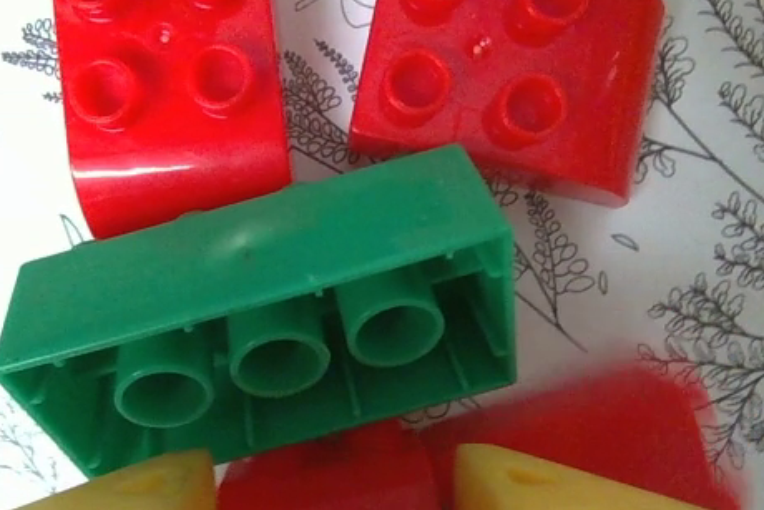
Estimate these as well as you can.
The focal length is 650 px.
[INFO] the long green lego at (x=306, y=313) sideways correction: Left by 0.4 cm
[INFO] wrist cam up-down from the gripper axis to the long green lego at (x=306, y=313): Up by 2.6 cm
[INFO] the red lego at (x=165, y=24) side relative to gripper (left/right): Left
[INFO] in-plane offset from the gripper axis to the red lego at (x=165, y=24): Left by 2.4 cm / up by 5.9 cm
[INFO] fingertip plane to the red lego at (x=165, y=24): 2.7 cm
